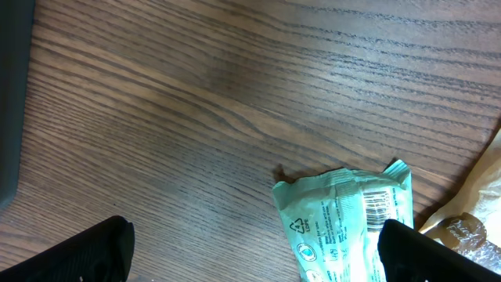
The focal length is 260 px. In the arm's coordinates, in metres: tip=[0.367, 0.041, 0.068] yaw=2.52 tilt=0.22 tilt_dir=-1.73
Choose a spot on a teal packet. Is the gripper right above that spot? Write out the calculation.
Teal packet: pixel (337, 206)
Spot straight below the gripper: (260, 164)
Gap right in the image ~ 0.045 m
Gap up in the image ~ -0.015 m
Image right, in the arm's axes = (cos(yaw), sin(yaw)) = (cos(2.52), sin(2.52)) = (-0.813, 0.582)
Image up, in the arm's axes = (-sin(yaw), cos(yaw)) = (-0.582, -0.813)
Move = gap right * image right + gap up * image up = 0.045 * (-0.813, 0.582) + (-0.015) * (-0.582, -0.813) = (-0.028, 0.038) m
Goal = tip + move = (0.367, 0.041) + (-0.028, 0.038) = (0.339, 0.079) m
Distance to move = sqrt((-0.028)**2 + 0.038**2) = 0.047 m
Lined up (within 0.02 m)? 0.047 >= 0.02, so no
